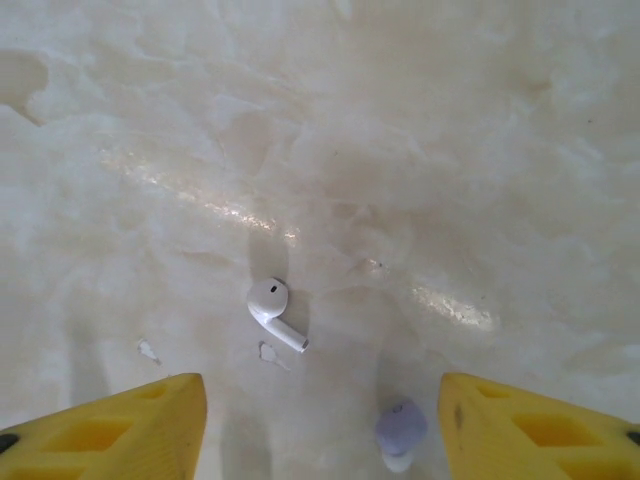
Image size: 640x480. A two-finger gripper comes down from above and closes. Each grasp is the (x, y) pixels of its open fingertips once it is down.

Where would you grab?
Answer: [[226, 302], [312, 297]]

